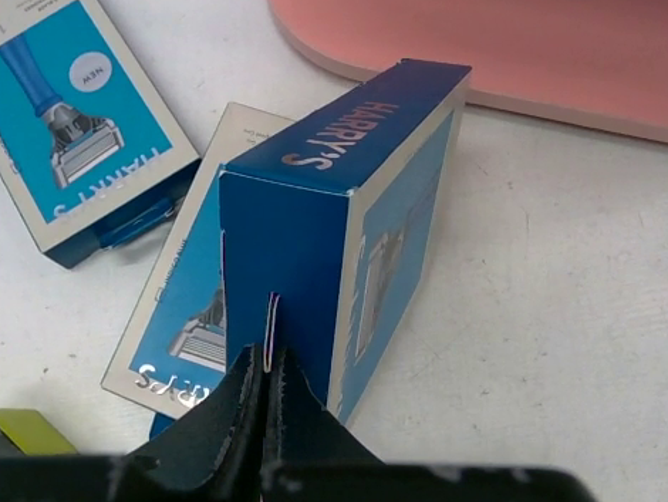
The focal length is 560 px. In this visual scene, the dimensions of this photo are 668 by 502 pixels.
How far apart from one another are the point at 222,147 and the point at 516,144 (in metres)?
0.187

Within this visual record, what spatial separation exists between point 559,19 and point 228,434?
36.2cm

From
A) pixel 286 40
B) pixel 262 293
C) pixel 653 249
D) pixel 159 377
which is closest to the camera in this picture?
pixel 262 293

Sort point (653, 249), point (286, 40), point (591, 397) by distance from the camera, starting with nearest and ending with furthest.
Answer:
point (591, 397)
point (653, 249)
point (286, 40)

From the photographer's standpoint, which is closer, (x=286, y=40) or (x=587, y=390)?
(x=587, y=390)

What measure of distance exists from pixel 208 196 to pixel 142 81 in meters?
0.091

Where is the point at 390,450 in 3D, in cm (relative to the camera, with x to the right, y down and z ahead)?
(3.2, 11.5, 31.9)

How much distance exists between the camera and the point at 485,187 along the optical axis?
365 millimetres

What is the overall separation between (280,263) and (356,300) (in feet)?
0.092

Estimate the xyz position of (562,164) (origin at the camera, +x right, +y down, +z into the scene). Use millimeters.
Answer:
(144, -54, 368)

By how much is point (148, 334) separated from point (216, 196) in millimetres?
90

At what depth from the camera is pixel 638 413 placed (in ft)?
1.060

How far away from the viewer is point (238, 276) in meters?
0.141

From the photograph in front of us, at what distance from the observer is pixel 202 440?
81 millimetres

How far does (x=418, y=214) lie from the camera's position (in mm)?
225

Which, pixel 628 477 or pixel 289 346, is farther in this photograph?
pixel 628 477

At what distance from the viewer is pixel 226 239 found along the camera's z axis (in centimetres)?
13.7

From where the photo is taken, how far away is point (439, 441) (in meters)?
0.320

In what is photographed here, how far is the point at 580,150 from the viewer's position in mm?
371

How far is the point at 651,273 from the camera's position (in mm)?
347

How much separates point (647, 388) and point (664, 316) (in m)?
0.045

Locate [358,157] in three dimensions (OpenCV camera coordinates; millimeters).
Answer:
(6, -23, 145)

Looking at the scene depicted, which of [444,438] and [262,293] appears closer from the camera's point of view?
[262,293]
